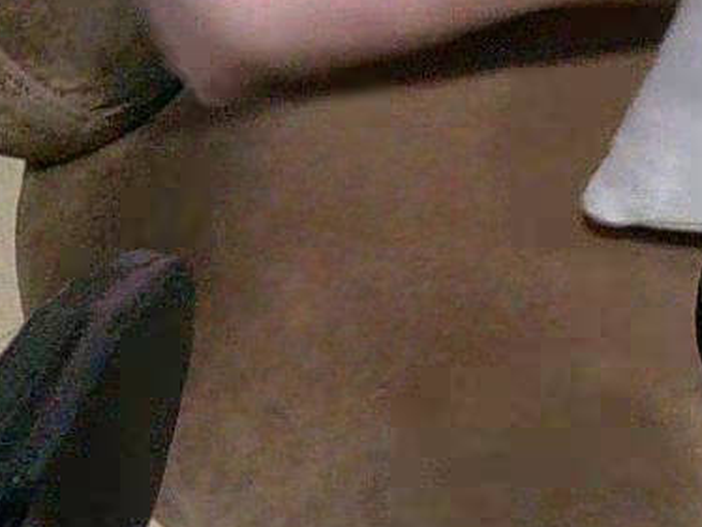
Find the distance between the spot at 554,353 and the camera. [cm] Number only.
30.8
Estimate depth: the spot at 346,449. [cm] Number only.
32.7
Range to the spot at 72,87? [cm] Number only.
38.4
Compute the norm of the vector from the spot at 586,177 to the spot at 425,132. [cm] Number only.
8.5
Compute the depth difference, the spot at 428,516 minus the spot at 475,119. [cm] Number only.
-6.4
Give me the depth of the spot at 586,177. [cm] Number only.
33.7
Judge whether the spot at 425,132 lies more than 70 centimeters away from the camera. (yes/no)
no
